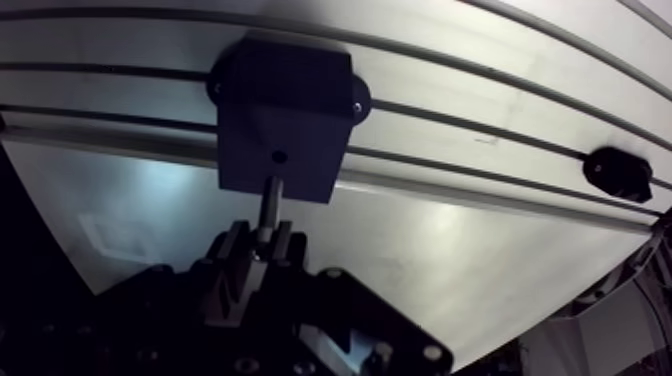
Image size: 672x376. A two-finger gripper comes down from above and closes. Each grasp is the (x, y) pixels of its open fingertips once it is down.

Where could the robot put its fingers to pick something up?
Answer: [[594, 193], [653, 149]]

